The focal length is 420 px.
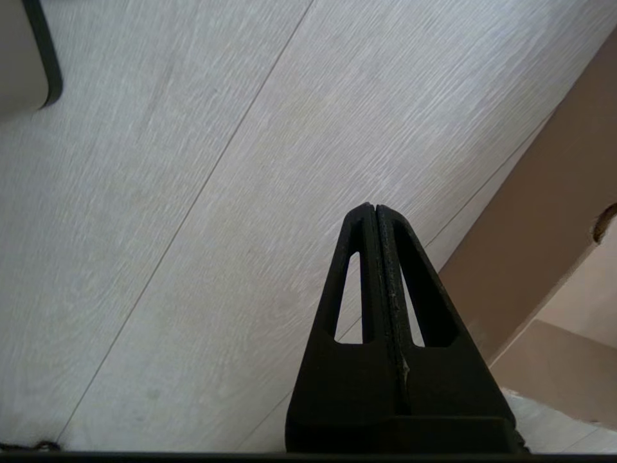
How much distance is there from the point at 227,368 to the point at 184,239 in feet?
0.59

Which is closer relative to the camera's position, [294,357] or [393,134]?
[393,134]

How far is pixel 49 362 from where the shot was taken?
50.4 cm

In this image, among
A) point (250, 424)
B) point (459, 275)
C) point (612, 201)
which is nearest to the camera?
point (612, 201)

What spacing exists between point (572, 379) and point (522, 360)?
5.5cm

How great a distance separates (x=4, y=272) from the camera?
43.9cm

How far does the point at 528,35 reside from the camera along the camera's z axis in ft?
0.98

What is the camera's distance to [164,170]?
1.211 feet

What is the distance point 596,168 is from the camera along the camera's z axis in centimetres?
27.5

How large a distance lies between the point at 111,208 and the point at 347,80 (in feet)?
0.79

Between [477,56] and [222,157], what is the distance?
21.9 cm

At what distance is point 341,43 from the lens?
0.31m

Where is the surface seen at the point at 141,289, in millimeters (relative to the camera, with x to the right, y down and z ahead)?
(-171, 59, 440)

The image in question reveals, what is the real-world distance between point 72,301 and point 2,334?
106 mm

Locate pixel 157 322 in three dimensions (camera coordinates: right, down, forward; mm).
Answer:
(-163, 99, 464)

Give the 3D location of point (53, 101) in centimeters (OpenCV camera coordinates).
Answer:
(-19.7, -10.1, 33.5)

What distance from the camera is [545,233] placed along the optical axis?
299 millimetres

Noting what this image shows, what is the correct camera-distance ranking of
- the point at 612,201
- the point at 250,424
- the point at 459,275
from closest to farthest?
the point at 612,201, the point at 459,275, the point at 250,424

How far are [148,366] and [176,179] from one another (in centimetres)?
25.2

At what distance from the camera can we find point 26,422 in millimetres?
562

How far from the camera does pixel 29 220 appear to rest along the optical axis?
40.5 centimetres

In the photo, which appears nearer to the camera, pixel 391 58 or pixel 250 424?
pixel 391 58
